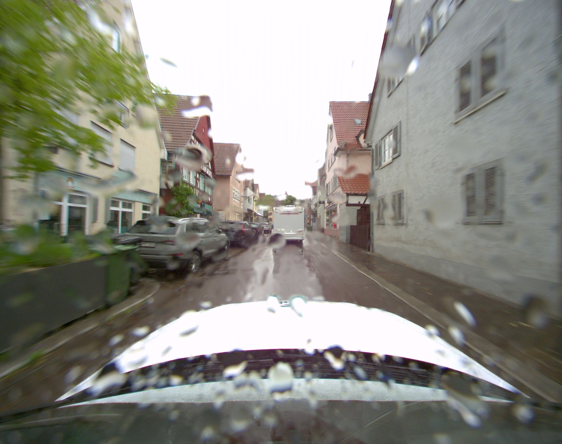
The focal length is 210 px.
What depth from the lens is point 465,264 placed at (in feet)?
15.9

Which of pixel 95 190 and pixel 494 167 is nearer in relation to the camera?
pixel 494 167

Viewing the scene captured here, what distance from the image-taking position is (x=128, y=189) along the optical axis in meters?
10.4

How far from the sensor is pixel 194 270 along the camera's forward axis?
5.57 meters

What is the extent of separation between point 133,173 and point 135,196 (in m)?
1.16

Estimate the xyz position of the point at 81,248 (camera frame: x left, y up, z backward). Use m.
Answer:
(3.18, -0.43, -3.29)

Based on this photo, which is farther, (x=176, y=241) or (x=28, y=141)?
(x=176, y=241)

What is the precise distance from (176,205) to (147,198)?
2.06m

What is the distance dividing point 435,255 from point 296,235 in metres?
9.44

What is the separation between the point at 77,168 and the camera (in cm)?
748

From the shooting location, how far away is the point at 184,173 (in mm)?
15609

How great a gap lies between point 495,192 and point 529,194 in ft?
1.96

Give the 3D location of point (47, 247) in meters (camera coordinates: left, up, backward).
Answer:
(3.21, -0.35, -2.84)

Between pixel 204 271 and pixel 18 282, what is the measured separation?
11.5 ft

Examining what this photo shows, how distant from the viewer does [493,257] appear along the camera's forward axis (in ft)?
13.9

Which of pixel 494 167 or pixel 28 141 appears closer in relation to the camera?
pixel 28 141

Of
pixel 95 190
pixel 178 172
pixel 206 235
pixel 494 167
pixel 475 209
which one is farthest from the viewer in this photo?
pixel 178 172

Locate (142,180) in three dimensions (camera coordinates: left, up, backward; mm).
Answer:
(7847, 2192, -11620)

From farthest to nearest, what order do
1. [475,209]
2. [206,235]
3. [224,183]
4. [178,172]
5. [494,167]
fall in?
1. [224,183]
2. [178,172]
3. [206,235]
4. [475,209]
5. [494,167]

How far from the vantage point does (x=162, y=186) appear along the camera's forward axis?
560 inches

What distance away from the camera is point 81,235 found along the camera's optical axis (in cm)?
328

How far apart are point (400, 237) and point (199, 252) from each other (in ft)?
22.4

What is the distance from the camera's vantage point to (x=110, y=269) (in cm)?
367
